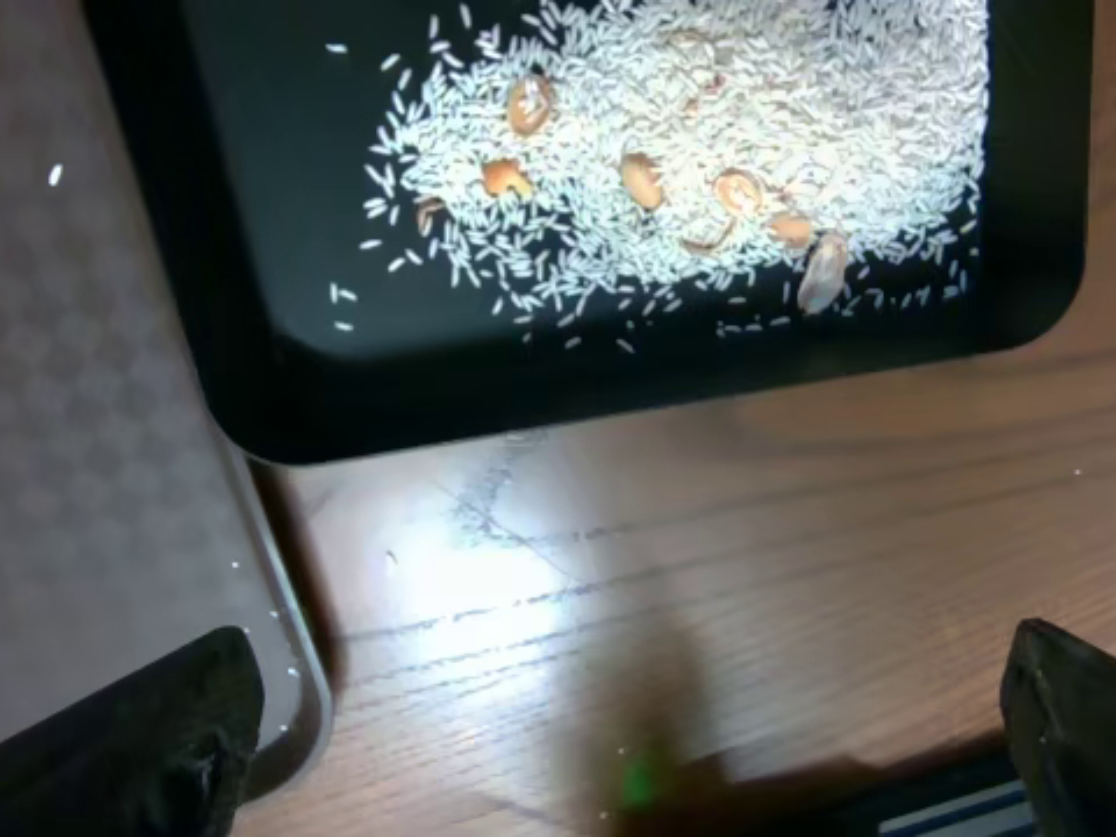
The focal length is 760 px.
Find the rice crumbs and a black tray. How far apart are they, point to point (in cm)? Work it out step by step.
Rice crumbs: pixel (670, 117), depth ≈ 24.6 cm
Black tray: pixel (647, 382), depth ≈ 26.4 cm
Offset across the image ≈ 8.6 cm
Depth offset = 26.4 − 24.6 = 1.8 cm
Distance = √(offset across the image² + depth offset²) = √(8.6² + 1.8²) = 8.8 cm
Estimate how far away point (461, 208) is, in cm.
24.9
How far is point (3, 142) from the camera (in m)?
0.229
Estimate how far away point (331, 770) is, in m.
0.308
